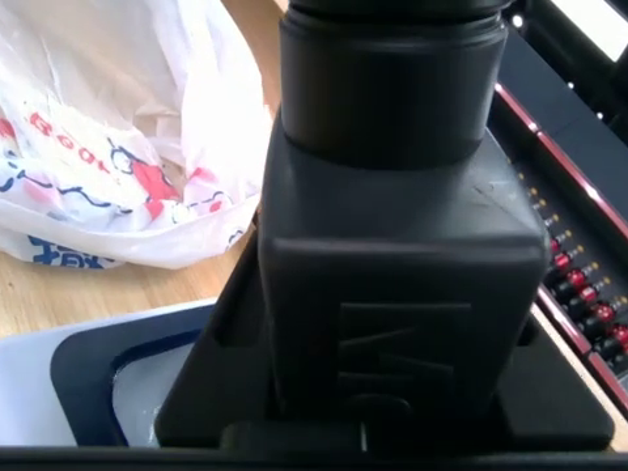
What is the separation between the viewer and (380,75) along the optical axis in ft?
0.18

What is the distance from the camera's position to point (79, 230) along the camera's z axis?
17.7 centimetres

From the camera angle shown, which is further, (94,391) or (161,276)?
(161,276)

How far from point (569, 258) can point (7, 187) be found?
219.2cm

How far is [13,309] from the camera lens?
16.6 centimetres

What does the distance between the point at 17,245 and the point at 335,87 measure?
0.17 meters

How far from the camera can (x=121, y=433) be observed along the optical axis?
10.2 cm

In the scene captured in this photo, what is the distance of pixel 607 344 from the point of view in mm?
1778

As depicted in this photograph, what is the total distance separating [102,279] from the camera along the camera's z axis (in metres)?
0.22

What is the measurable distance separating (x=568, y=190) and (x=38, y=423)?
2.32m

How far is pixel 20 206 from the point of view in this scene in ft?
0.53

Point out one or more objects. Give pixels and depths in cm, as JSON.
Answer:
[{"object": "scanner", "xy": [107, 380], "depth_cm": 10.8}, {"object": "black container", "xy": [389, 262], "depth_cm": 5.3}, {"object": "shopping bag", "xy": [68, 144], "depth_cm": 26.9}]

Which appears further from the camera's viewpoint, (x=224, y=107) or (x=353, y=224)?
(x=224, y=107)

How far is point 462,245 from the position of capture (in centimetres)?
5.3

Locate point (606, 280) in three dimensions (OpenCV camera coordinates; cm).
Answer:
(129.3, 20.0, 185.0)

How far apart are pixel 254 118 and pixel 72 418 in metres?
0.29

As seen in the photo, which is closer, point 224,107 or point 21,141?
point 21,141

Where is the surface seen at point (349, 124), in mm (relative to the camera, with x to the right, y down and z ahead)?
(5, -15, 60)
